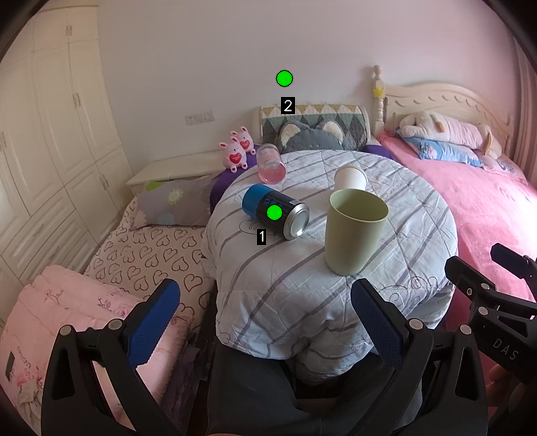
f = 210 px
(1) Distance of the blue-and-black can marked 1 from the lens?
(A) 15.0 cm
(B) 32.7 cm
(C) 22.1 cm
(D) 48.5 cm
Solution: B
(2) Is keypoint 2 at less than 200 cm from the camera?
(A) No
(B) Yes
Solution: B
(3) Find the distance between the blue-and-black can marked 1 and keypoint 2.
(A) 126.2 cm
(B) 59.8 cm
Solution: A
